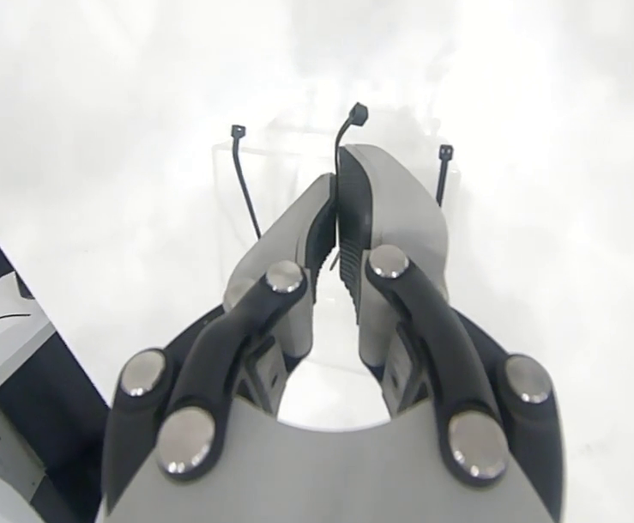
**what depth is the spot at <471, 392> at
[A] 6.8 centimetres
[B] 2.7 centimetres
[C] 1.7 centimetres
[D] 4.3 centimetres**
[A]

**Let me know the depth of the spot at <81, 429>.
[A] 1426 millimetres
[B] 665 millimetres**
[B]

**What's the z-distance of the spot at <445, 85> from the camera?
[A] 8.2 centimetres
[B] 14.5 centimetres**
[B]

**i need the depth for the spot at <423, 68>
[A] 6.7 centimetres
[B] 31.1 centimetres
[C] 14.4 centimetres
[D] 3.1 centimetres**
[C]

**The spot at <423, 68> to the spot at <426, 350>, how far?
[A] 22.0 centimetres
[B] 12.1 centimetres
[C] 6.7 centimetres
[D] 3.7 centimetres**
[B]

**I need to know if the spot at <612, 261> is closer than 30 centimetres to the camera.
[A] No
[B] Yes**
[B]

